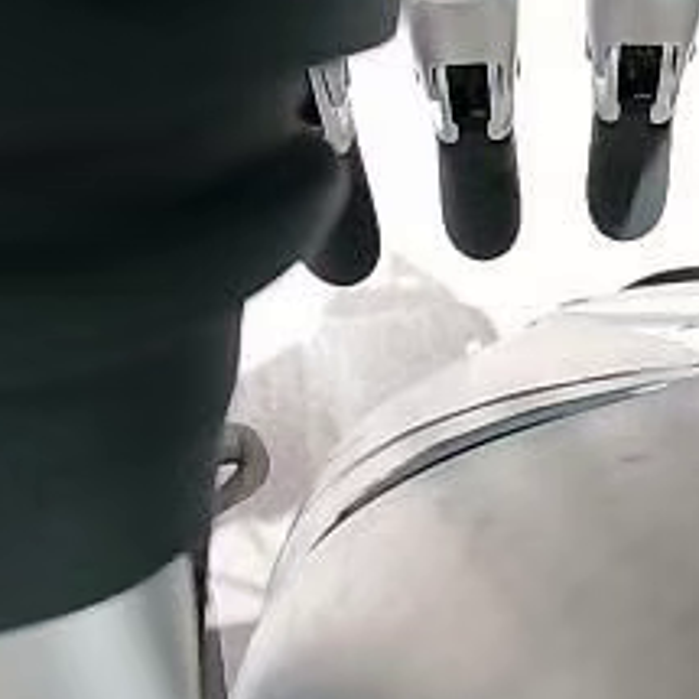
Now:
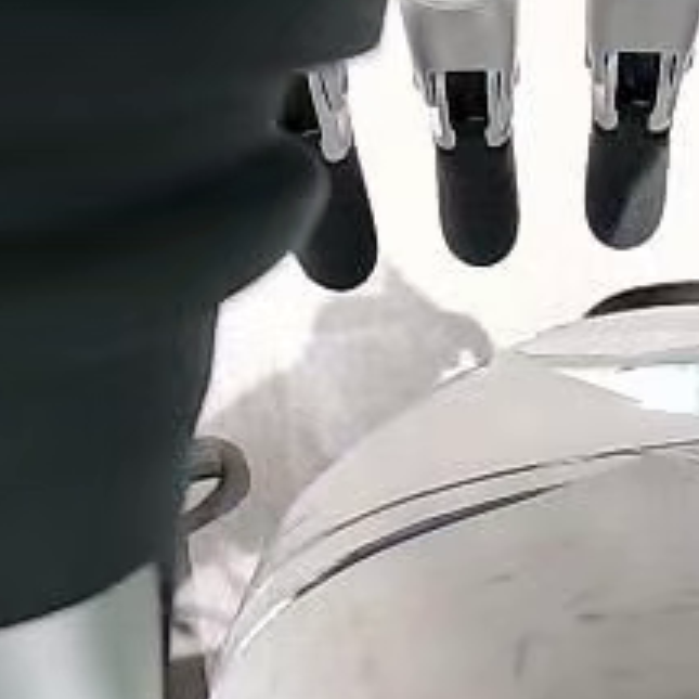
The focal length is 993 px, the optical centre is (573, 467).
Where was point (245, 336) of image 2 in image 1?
[263, 333]
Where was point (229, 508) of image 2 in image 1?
[249, 492]
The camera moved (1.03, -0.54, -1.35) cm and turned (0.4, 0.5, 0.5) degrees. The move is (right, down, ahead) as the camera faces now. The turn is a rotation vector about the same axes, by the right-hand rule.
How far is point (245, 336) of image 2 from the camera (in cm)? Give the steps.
Match in image 1: (263, 333)
Lens distortion: small
Corrected for the turn = (263, 333) rotated by (-0.4, -0.5, -0.5) degrees = (253, 342)
Shift in x = 253 − 245 = 8 px, too small to triangulate
Estimated depth ≈ 74.0 cm
